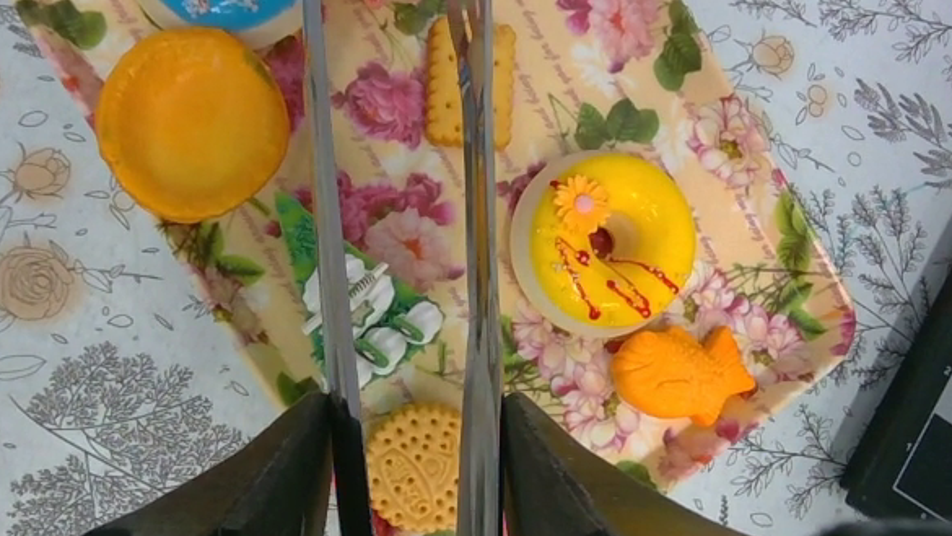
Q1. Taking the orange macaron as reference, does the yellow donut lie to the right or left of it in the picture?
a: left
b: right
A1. b

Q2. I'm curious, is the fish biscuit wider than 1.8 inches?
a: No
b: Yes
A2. a

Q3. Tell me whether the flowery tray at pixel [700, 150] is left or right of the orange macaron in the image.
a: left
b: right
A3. b

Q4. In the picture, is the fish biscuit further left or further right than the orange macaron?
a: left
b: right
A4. b

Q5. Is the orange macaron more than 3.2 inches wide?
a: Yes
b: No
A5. b

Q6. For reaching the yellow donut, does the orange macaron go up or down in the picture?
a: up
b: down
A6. b

